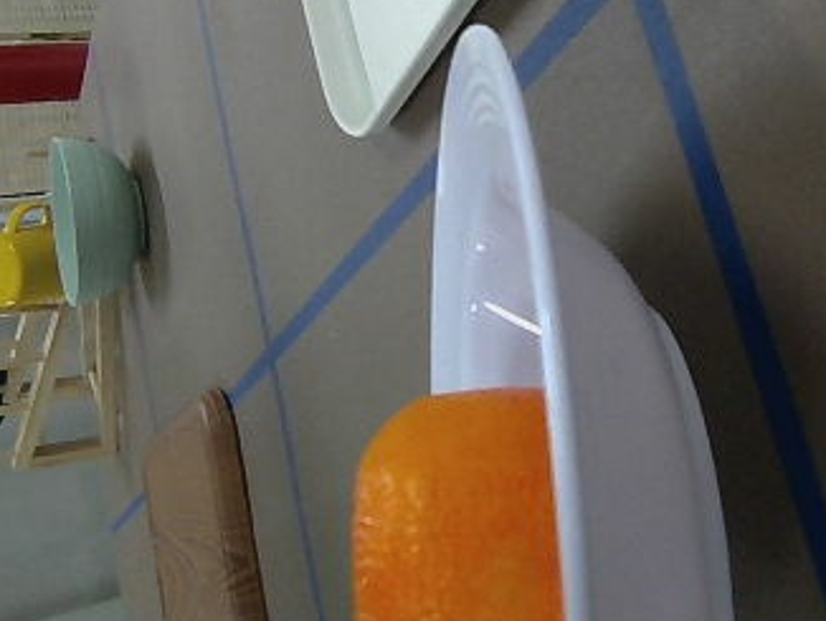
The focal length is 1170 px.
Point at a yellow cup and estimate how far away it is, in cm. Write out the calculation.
Pixel: (16, 264)
Edges: (7, 215), (22, 305)
Span in pixels = sqrt((22 - 7)**2 + (305 - 215)**2) = 91 px
Physical span ~ 8.2 cm
Depth = focal length * physical span / span in pixels = 1170 * 8.2 / 91 = 105.4 cm
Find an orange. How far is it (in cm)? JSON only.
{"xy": [457, 556], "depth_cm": 19.2}
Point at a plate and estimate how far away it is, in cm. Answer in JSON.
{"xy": [624, 543], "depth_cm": 15.9}
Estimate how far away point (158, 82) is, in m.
0.819
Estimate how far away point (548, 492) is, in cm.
19.3
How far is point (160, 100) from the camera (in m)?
0.817
